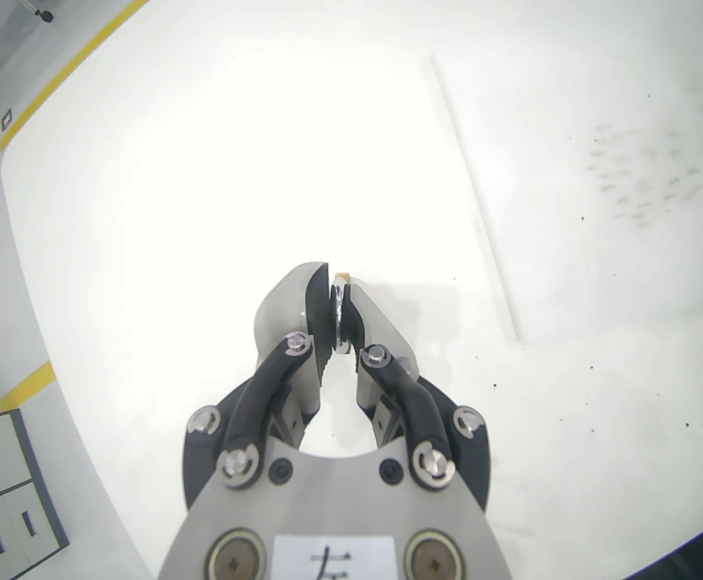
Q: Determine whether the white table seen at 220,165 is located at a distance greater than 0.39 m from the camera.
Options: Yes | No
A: No
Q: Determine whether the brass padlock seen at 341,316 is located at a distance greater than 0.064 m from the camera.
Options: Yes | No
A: Yes
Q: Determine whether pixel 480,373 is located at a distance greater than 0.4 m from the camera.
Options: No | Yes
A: No
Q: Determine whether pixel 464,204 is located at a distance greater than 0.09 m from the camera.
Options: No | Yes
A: Yes
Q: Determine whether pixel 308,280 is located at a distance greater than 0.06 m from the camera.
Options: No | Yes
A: Yes
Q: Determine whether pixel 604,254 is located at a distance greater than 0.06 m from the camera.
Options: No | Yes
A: Yes
